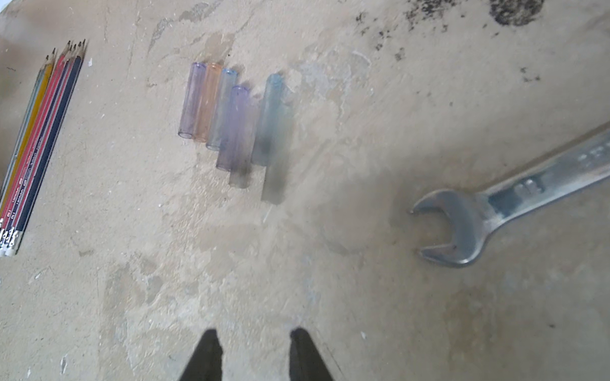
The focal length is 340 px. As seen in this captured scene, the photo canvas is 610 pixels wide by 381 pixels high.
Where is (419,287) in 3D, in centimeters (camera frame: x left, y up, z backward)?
(-4.2, -3.3, -14.1)

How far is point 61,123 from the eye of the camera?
269 millimetres

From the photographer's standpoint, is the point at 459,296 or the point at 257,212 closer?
the point at 459,296

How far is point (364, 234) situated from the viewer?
15.3cm

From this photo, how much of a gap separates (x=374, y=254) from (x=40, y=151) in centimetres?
28.7

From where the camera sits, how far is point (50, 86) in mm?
282

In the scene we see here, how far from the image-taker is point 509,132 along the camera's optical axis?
141 mm

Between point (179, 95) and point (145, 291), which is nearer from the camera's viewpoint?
point (145, 291)

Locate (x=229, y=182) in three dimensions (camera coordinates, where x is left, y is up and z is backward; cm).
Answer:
(4.3, 0.4, -18.5)

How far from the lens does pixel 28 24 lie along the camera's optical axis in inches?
13.99

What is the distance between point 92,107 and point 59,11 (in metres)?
0.169

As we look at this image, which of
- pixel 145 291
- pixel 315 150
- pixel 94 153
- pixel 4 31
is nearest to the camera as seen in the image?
pixel 315 150

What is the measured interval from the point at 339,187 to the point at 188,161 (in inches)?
3.79

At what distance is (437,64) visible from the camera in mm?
156

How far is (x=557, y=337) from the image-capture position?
12.5 centimetres

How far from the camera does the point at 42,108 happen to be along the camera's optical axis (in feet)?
0.910

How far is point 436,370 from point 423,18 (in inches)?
5.36

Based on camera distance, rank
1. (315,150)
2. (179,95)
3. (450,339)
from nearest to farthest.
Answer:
(450,339) → (315,150) → (179,95)

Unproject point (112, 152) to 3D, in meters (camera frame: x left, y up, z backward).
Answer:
(0.143, 0.026, -0.233)

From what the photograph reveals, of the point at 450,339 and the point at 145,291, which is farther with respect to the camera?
the point at 145,291

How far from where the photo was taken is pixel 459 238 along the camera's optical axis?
137 millimetres

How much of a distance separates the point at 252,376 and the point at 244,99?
13.0 cm

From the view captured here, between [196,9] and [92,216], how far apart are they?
0.159 meters
